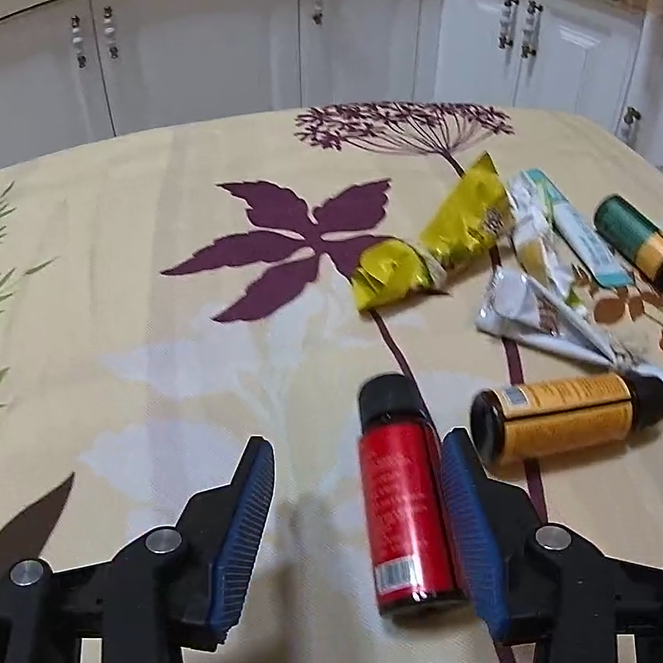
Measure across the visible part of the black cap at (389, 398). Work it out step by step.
Real size ≈ 1.8 cm
Opposite edges: (358, 404), (419, 393)
Size in pixels = √((419 - 358)² + (404 - 393)²) = 62 px
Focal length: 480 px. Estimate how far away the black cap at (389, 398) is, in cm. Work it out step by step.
Depth = focal length × real size / size in pixels = 480 × 1.8 / 62 = 13.9 cm
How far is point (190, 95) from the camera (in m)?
0.907
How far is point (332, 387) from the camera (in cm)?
16.4
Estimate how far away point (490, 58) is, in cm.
86.1
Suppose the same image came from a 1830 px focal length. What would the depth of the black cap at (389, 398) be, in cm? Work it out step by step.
Depth = focal length × real size / size in pixels = 1830 × 1.8 / 62 = 53.1 cm
